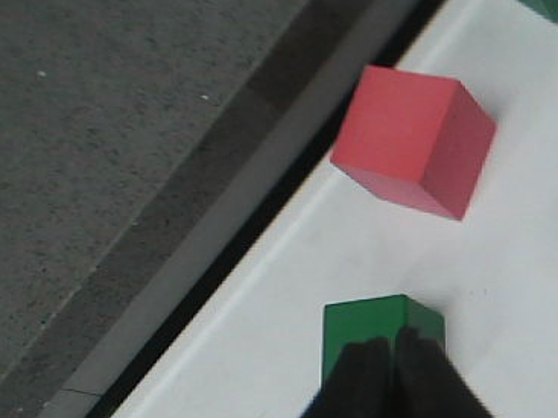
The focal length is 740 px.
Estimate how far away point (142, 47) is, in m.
0.457
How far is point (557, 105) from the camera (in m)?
0.418
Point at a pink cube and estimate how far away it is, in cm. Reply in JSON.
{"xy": [412, 142], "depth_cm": 38.3}
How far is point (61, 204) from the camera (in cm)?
44.5
